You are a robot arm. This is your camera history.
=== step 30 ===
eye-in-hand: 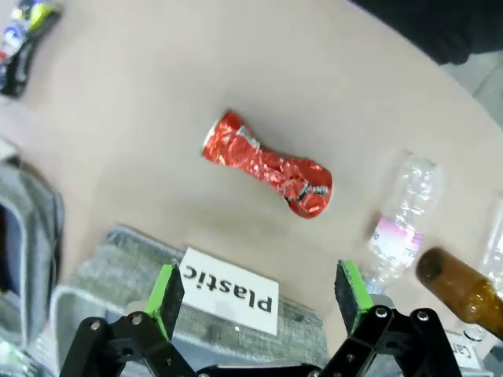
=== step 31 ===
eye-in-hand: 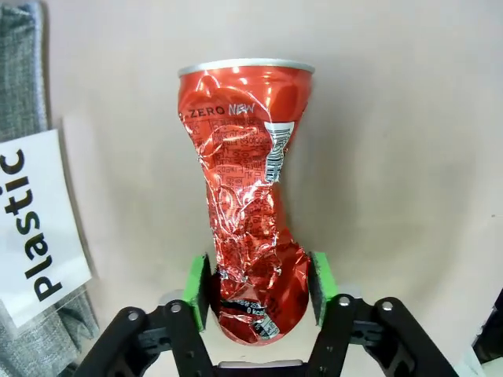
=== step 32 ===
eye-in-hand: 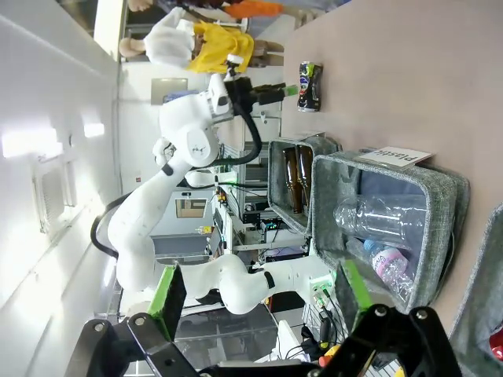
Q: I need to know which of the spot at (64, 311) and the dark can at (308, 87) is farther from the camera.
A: The spot at (64, 311)
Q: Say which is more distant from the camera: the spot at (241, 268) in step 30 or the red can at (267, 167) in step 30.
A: The spot at (241, 268) in step 30
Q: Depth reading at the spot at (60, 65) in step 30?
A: 10 inches
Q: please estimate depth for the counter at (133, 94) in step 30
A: 11 inches
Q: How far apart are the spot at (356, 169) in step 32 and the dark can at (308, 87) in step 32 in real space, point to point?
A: 11 inches
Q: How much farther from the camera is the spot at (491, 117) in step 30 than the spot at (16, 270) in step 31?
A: 6 inches
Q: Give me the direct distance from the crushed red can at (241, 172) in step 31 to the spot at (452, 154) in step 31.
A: 5 inches
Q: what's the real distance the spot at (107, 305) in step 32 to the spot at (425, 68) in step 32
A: 169 inches
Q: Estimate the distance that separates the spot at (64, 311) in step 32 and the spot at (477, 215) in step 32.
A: 124 inches
